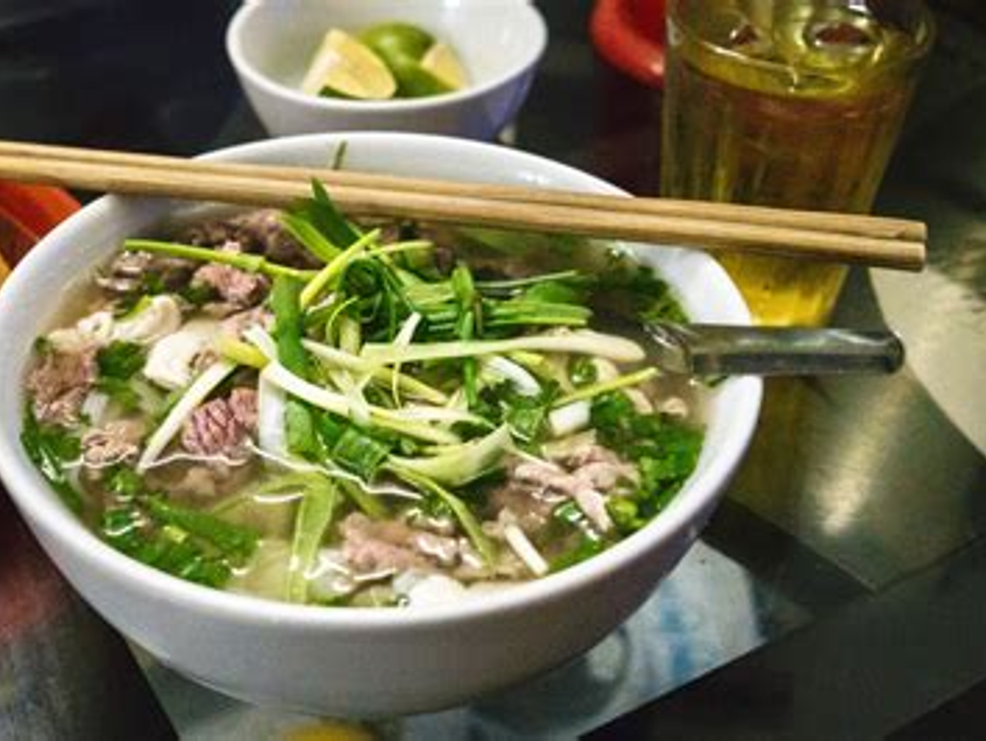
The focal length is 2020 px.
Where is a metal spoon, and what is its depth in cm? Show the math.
Location: (767, 349)
Edge pixels: (633, 335), (901, 355)
Size in pixels = sqrt((901 - 633)^2 + (355 - 335)^2) = 269 px
True size ≈ 6.0 cm
Depth = focal length * true size / size in pixels = 2020 * 6.0 / 269 = 45.1 cm
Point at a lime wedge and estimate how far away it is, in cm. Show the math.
Location: (346, 71)
Edge pixels: (313, 59), (394, 84)
Size in pixels = sqrt((394 - 313)^2 + (84 - 59)^2) = 85 px
True size ≈ 2.6 cm
Depth = focal length * true size / size in pixels = 2020 * 2.6 / 85 = 61.8 cm
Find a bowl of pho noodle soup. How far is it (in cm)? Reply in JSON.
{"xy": [355, 430], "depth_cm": 45.0}
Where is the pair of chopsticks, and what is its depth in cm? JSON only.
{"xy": [421, 201], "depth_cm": 48.8}
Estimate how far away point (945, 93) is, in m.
0.68
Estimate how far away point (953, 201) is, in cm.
62.8
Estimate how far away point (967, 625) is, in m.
0.48
